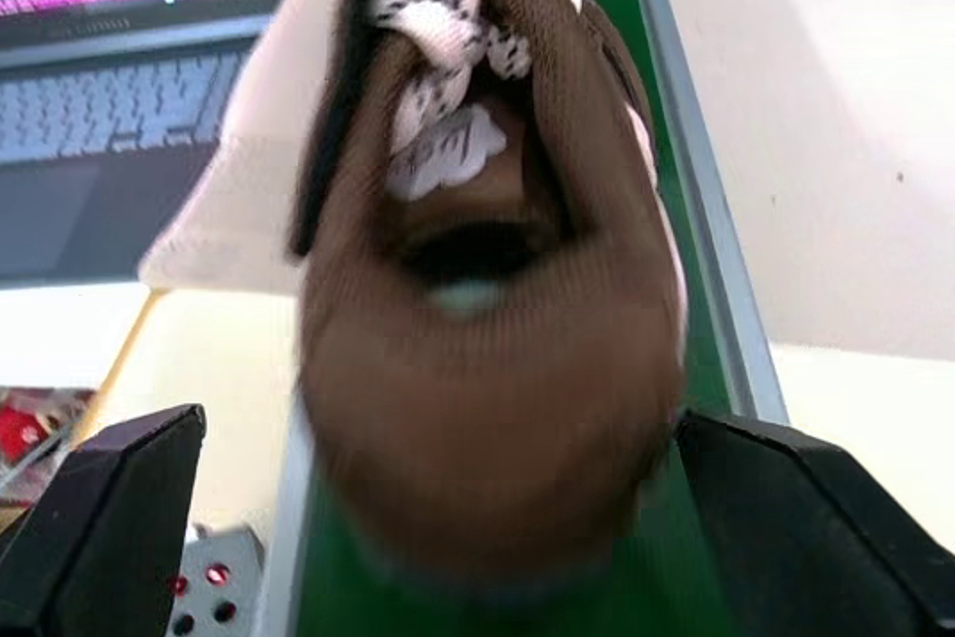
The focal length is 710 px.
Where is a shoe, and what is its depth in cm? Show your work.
Position in the image: (493, 304)
Edge pixels: (306, 281), (682, 281)
Span in pixels = 682 - 306 = 376 px
Physical span ≈ 5.2 cm
Depth = focal length · physical span / span in pixels = 710 · 5.2 / 376 = 9.8 cm
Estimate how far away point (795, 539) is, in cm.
7.5
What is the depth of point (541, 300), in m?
0.092
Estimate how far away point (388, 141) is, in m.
0.108
